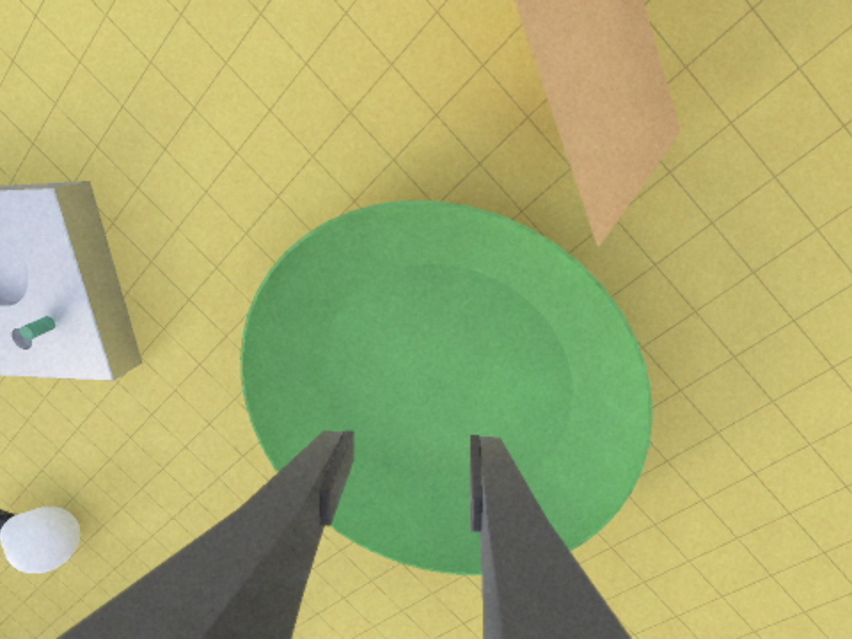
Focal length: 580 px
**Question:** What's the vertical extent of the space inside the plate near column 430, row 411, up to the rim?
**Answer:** Around 0.017 meters.

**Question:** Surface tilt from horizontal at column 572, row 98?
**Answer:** Around 76°.

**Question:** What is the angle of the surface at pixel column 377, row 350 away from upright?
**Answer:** Around 90°.

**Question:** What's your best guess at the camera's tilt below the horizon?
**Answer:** Around 63°.

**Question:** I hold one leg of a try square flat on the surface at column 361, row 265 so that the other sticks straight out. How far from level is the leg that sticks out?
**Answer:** Around 62°.

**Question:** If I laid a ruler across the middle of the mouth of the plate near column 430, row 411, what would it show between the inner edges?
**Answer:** Around 0.143 meters.

